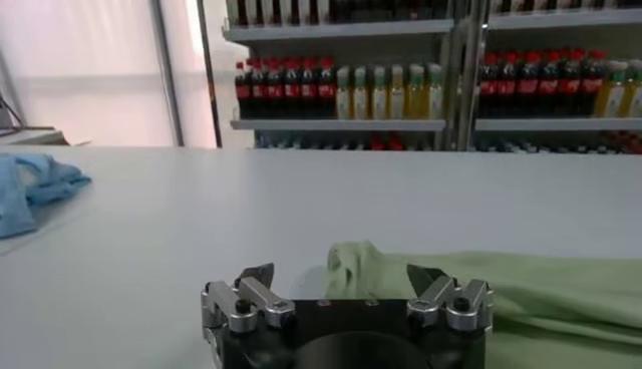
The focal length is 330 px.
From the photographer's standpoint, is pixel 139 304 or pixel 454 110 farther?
pixel 454 110

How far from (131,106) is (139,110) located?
58mm

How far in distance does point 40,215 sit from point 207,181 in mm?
221

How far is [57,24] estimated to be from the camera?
2.03 m

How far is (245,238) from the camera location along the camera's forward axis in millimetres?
377

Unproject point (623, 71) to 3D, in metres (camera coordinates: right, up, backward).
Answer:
(1.049, 0.409, -1.140)

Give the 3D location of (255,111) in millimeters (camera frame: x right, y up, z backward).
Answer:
(-281, 332, -1410)

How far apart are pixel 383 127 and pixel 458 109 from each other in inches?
11.11

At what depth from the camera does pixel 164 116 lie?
2.13 metres

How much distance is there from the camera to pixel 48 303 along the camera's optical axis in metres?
0.28

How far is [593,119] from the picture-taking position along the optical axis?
3.903ft

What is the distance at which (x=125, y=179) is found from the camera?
0.56m

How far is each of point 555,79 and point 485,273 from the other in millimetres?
1238

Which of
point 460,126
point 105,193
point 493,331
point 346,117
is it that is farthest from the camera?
point 346,117

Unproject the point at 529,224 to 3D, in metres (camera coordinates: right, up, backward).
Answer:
(0.242, -0.040, -0.383)

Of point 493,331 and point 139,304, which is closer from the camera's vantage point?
point 493,331

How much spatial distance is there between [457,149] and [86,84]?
2.31 metres

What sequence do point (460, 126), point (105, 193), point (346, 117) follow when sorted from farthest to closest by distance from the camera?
point (346, 117)
point (460, 126)
point (105, 193)

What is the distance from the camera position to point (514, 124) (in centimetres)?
124.1

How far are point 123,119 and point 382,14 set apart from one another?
183.0 centimetres

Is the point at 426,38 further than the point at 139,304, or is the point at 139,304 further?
the point at 426,38

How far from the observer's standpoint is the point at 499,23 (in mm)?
1151

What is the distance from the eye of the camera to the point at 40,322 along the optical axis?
0.27 meters
